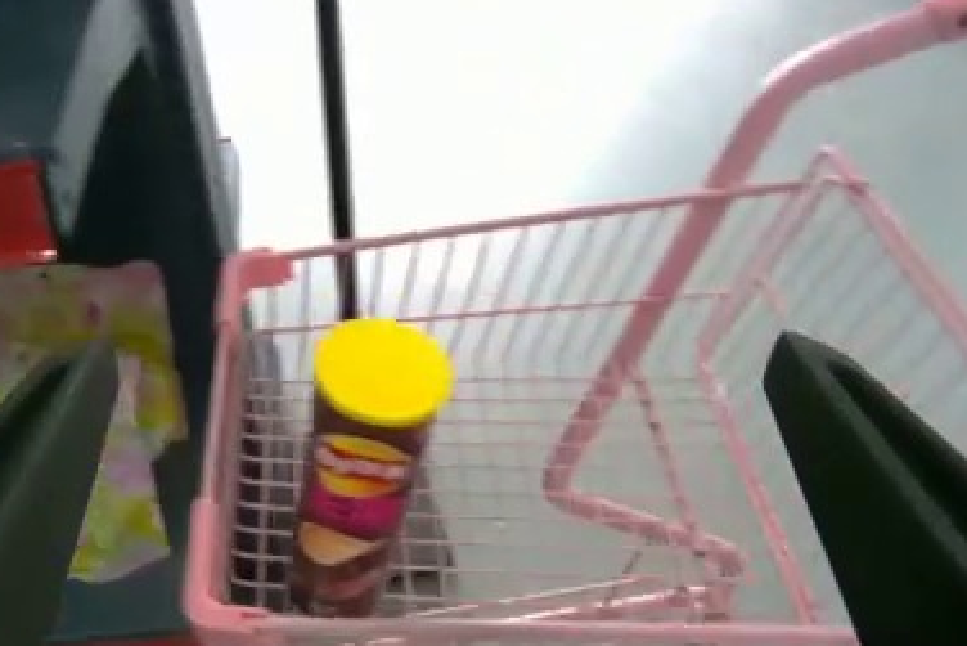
the yellow lid at pixel (384,379) grasp width = 66 millimeters
the yellow lid at pixel (384,379) depth = 408 millimeters
